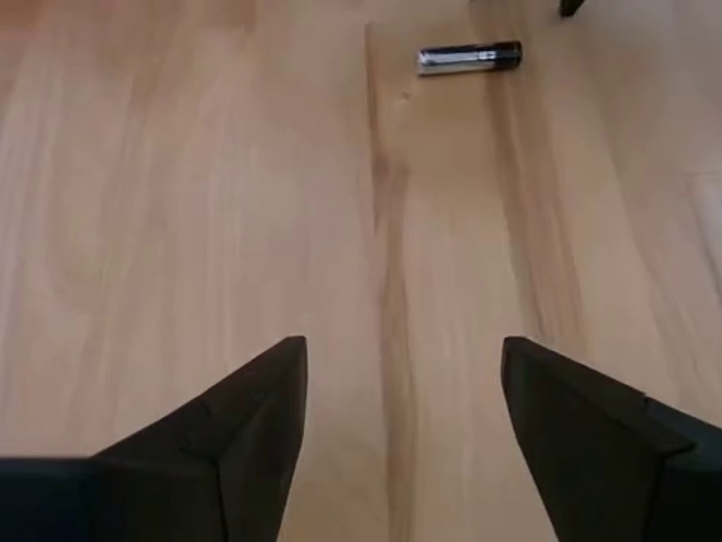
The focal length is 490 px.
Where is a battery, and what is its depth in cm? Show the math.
Position in the image: (482, 57)
Edge pixels: (417, 62), (520, 54)
Span in the image = √((520 − 417)² + (62 − 54)²) = 103 px
Real span ≈ 4.4 cm
Depth = focal length × real span / span in the image = 490 × 4.4 / 103 = 20.9 cm
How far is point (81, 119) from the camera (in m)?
0.189
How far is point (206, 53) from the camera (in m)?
0.204
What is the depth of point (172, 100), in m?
0.194
